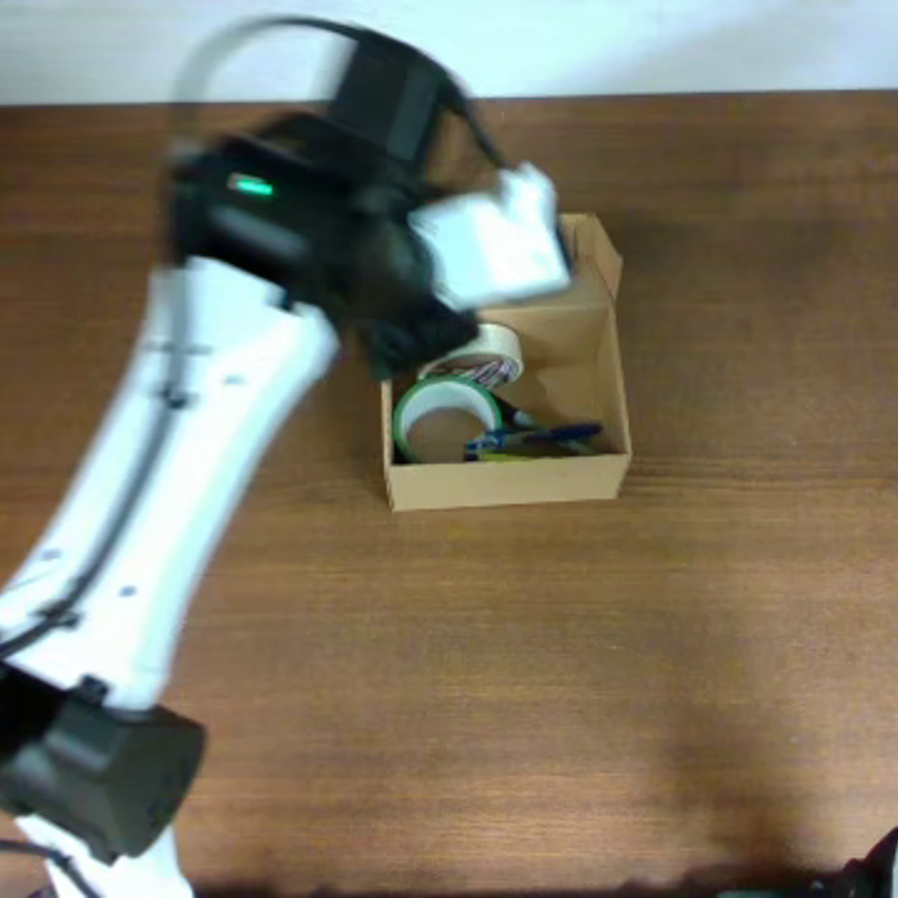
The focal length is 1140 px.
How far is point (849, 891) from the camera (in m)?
0.714
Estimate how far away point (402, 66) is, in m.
0.517
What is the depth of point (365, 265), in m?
0.503
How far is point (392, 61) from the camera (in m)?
0.517
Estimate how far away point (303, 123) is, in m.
0.525
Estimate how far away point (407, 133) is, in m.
0.543
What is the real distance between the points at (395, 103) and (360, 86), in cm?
1.8
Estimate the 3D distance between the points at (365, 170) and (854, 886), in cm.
52.7
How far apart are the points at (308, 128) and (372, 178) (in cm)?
3.9
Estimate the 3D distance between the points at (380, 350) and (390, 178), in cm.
12.2
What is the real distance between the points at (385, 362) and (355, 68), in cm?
17.6
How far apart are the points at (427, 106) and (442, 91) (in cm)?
1.3
